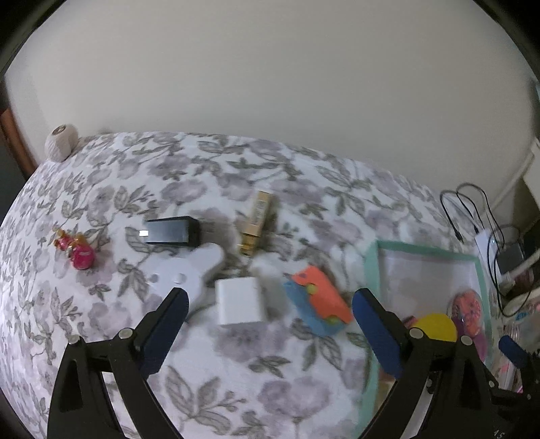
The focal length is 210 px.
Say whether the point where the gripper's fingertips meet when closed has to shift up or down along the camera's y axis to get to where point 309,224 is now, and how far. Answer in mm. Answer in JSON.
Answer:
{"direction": "up", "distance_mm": 44}

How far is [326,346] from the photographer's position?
0.564ft

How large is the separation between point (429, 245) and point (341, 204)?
0.501 feet

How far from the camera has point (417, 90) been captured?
218 mm

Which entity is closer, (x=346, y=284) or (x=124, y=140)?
(x=346, y=284)

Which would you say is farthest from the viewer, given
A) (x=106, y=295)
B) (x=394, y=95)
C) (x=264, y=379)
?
(x=394, y=95)

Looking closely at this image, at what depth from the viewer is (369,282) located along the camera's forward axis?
19.8cm

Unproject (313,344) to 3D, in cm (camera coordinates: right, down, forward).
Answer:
(4.2, 10.7, 17.3)

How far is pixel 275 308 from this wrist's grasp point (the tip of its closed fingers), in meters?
0.07

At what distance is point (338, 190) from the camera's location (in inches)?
11.11

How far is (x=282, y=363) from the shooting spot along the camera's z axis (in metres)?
0.16

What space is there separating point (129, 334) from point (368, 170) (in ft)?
1.23

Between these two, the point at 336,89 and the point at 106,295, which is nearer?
the point at 106,295

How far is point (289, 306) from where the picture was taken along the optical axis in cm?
19.3

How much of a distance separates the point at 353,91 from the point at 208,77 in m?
0.26

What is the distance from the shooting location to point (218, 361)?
15.9 cm

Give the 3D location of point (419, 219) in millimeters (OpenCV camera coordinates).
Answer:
(239, -20, 268)

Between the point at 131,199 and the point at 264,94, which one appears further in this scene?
the point at 264,94

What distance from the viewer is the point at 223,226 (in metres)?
0.24

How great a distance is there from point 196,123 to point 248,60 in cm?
17.6

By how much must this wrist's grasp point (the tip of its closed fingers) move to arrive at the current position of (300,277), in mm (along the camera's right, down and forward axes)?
(30, 8, 60)

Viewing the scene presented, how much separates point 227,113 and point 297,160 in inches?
6.79

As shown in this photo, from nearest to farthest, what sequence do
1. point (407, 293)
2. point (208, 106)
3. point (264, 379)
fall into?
point (264, 379) < point (407, 293) < point (208, 106)

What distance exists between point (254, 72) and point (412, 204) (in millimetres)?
346

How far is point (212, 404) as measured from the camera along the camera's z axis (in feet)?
0.44

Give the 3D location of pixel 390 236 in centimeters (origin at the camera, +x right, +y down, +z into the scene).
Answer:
(16.4, 0.5, 24.5)

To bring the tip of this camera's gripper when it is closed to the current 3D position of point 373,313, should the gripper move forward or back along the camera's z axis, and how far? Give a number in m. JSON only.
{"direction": "back", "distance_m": 0.047}
